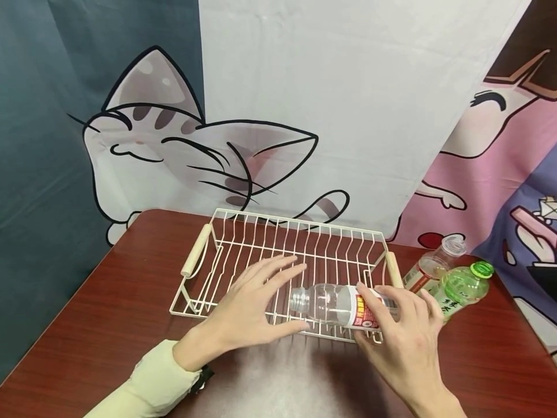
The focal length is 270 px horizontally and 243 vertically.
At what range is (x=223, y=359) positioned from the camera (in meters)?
0.507

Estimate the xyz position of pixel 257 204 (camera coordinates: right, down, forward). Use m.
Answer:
(-0.060, -0.014, 0.748)

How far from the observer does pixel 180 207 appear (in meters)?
0.781

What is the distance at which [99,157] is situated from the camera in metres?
0.599

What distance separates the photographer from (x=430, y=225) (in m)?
0.742

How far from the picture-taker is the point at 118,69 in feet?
1.688

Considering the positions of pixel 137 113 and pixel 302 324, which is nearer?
pixel 302 324

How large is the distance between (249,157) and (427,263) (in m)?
0.487

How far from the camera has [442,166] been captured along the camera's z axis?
24.20 inches

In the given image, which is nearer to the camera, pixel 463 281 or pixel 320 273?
pixel 463 281

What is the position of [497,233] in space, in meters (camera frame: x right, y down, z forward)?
(0.559, 0.070, 0.714)

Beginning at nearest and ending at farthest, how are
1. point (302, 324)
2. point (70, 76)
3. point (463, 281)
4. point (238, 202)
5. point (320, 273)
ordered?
point (302, 324) < point (70, 76) < point (463, 281) < point (320, 273) < point (238, 202)

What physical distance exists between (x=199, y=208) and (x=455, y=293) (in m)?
0.637

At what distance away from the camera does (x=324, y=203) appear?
28.11 inches

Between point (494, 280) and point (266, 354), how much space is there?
631mm

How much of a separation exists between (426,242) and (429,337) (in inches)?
19.25

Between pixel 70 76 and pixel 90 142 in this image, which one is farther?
pixel 90 142

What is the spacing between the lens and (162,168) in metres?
0.696

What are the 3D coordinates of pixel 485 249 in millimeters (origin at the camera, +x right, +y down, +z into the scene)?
(562, 123, 756)

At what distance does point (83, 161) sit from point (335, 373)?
65.4 cm

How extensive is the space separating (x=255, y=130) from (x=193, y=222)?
14.14 inches

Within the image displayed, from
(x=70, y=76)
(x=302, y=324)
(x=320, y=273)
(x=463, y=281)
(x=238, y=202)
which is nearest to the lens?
(x=302, y=324)

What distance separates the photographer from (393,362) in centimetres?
34.7
